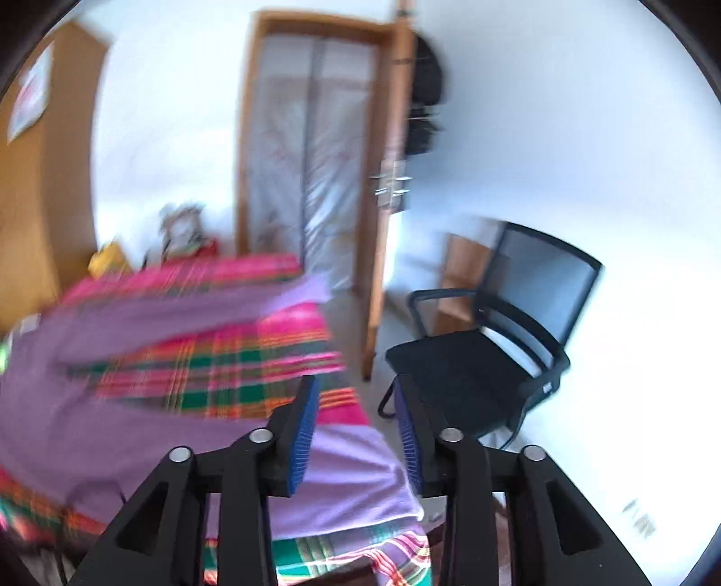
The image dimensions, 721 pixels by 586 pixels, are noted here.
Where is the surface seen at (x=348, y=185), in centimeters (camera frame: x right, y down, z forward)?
(-8.2, -88.6, 184.5)

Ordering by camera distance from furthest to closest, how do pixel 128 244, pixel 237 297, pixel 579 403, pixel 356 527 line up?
pixel 128 244
pixel 579 403
pixel 237 297
pixel 356 527

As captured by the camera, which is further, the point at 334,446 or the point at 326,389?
the point at 326,389

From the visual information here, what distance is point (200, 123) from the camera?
106.8cm

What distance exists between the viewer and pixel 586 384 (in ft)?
2.281

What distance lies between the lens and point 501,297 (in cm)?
94.5

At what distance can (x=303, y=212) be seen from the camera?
5.978 feet

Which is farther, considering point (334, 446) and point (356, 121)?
point (356, 121)

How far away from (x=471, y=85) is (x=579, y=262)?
3.025 feet

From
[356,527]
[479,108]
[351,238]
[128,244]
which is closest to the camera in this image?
[356,527]

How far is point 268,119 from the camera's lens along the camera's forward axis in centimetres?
141.5

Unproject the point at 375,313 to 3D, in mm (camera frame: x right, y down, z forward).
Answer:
(65, 14, 1168)

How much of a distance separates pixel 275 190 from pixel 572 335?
1798 millimetres

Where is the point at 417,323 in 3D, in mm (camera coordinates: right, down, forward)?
(210, 49, 999)

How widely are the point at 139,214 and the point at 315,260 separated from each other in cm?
129.2

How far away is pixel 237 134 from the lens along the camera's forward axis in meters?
1.189

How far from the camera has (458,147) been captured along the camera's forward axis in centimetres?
109.0

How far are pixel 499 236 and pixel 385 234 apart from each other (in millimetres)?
431

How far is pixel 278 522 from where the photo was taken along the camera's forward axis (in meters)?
0.179

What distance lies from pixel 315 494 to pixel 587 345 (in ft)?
3.056

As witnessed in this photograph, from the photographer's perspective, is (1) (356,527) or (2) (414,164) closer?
(1) (356,527)

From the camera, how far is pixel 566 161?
25.15 inches

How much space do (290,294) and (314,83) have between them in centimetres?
171.2
